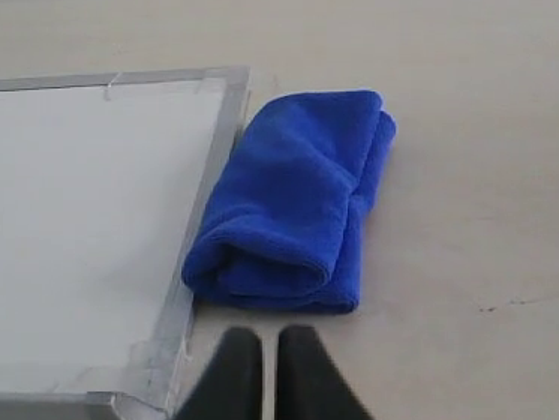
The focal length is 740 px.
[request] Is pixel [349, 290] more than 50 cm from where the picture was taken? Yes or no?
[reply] no
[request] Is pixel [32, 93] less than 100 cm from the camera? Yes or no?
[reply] yes
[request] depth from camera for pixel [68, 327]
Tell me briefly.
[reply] Looks like 36.0 cm.
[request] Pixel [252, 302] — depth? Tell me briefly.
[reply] Estimated at 35.1 cm.
